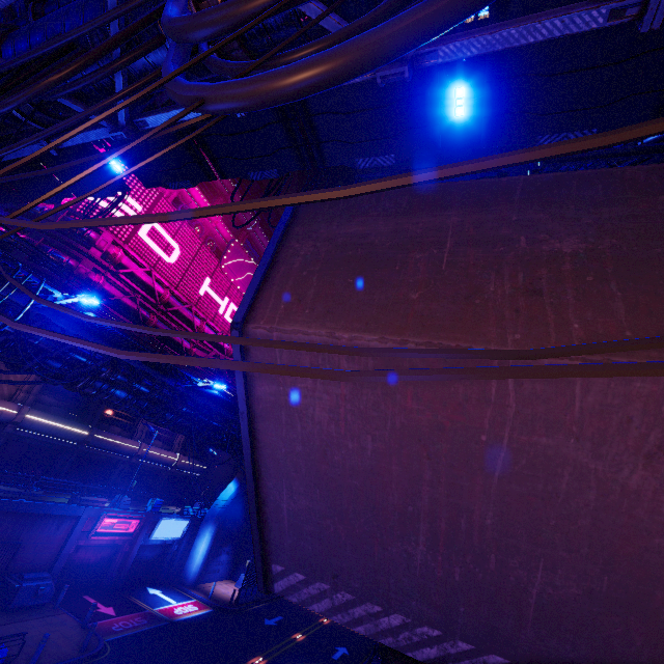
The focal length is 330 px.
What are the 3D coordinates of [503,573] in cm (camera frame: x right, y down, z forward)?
(205, 288, 397)

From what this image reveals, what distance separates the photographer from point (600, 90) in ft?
25.6

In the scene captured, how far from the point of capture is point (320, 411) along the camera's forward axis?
4.47 m

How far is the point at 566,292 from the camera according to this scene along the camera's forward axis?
3486 mm

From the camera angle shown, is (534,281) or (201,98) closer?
(201,98)

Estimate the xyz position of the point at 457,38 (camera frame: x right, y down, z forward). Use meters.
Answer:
(1.44, -3.38, 3.83)

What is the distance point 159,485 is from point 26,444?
13.1 meters

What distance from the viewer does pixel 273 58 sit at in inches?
112

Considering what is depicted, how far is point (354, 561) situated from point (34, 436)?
2729cm

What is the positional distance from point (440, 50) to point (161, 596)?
110 feet

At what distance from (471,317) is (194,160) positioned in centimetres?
1301

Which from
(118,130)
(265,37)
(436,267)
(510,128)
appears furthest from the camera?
(510,128)

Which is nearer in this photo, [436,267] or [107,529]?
[436,267]

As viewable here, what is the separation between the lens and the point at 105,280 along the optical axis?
23422 mm

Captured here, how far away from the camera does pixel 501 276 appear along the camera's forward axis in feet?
12.5

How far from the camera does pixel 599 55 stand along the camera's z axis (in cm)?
729

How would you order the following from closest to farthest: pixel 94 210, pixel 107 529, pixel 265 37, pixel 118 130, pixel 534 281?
pixel 534 281 < pixel 265 37 < pixel 118 130 < pixel 107 529 < pixel 94 210

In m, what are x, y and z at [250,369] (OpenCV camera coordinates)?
(-0.28, 0.13, 1.13)

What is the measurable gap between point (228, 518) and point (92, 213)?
92.4 feet

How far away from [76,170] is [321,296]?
17.5m

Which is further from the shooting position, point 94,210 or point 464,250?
point 94,210

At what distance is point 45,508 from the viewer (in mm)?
18625

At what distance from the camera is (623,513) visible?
329cm
